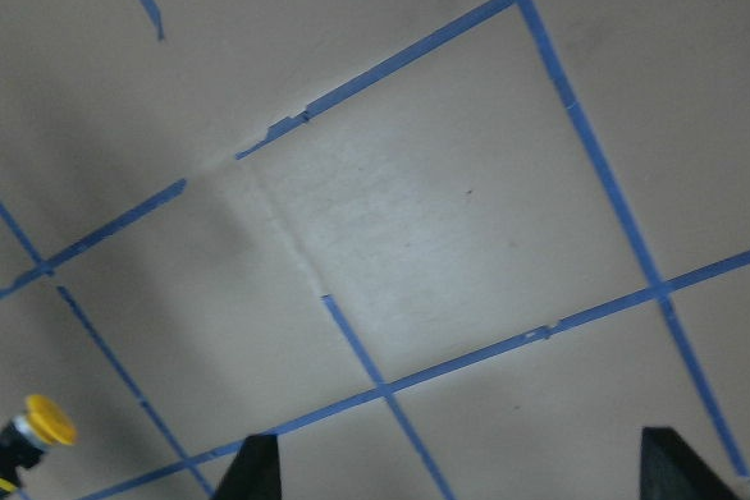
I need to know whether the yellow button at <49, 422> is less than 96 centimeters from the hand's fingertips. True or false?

True.

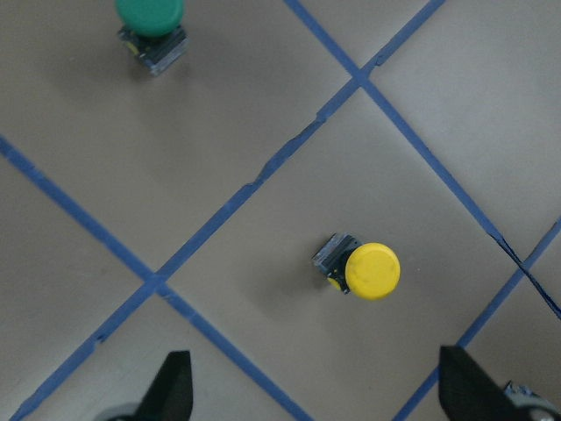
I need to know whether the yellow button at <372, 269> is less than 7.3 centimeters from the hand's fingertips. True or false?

False.

